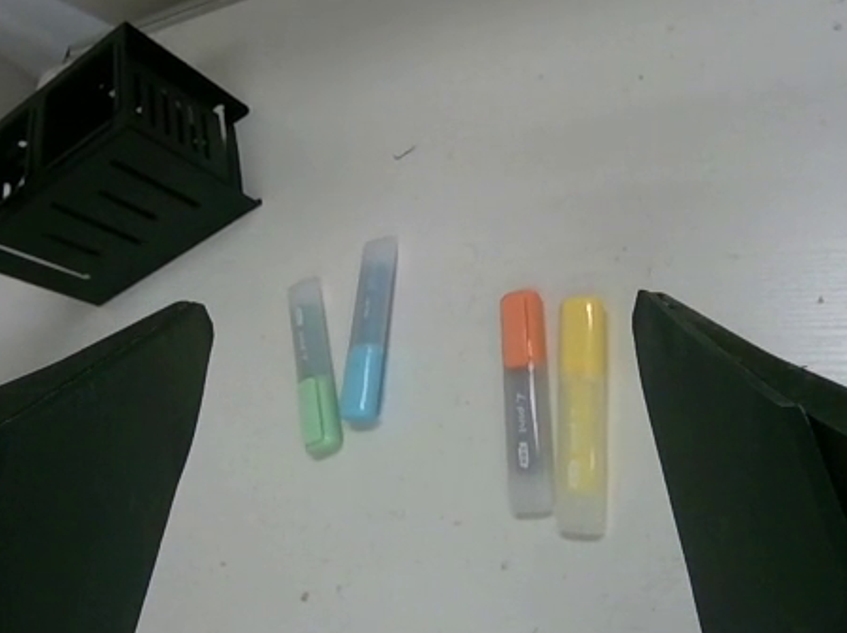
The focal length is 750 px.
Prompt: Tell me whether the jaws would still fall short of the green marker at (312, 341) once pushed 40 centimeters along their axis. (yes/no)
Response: no

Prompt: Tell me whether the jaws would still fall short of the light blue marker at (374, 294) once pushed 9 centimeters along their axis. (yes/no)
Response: yes

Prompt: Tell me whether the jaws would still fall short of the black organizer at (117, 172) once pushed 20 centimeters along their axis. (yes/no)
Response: yes

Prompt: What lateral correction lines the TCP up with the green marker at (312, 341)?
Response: 0.08 meters to the left

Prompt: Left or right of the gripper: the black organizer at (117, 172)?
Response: left

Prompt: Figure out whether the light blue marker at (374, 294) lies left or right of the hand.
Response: left

